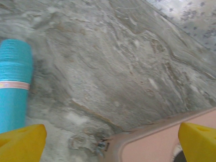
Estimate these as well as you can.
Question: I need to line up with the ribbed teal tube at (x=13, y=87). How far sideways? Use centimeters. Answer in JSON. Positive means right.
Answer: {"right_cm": -12.4}

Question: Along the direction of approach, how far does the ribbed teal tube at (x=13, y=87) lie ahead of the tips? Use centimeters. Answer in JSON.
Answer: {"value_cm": 7.6}

